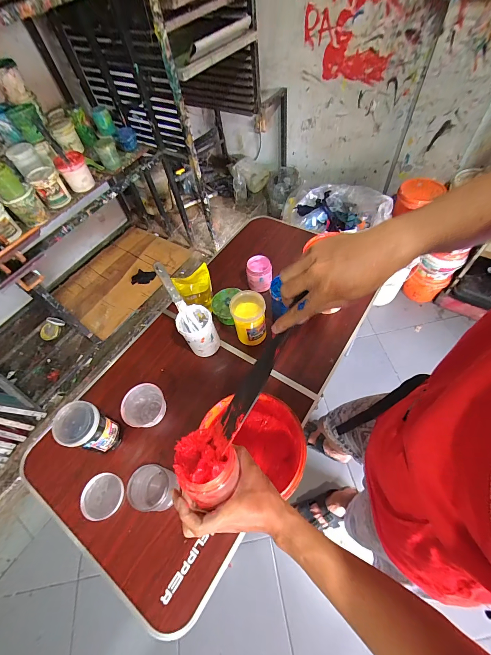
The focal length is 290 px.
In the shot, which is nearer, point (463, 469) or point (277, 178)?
point (463, 469)

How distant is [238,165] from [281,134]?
13.64 inches

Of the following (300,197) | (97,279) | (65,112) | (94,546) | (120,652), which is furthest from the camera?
(97,279)

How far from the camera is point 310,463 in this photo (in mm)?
1306

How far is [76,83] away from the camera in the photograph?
1.431 m

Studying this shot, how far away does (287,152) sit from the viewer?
196.2 centimetres

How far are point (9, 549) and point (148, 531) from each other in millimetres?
1163

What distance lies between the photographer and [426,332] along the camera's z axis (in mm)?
1595

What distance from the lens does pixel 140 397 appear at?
0.806 metres

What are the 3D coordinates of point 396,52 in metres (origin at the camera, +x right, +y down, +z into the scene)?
(0.660, -1.201, 1.249)

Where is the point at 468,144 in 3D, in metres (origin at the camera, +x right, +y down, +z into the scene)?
(1.002, -0.824, 1.285)

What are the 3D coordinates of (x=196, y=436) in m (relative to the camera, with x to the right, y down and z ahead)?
(-0.070, 0.156, 0.408)

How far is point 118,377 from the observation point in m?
0.875

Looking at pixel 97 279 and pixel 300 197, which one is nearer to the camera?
pixel 300 197

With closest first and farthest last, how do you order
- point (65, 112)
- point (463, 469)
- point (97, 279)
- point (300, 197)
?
point (463, 469) < point (65, 112) < point (300, 197) < point (97, 279)

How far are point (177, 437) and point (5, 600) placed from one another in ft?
4.011

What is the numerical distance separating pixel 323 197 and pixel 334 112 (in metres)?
0.453

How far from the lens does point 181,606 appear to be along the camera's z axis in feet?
1.908

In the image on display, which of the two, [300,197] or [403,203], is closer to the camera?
[403,203]

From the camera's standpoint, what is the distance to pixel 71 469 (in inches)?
28.77

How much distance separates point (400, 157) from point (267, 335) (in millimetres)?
1363

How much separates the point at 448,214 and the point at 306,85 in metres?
1.698

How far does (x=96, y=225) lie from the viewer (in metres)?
2.064
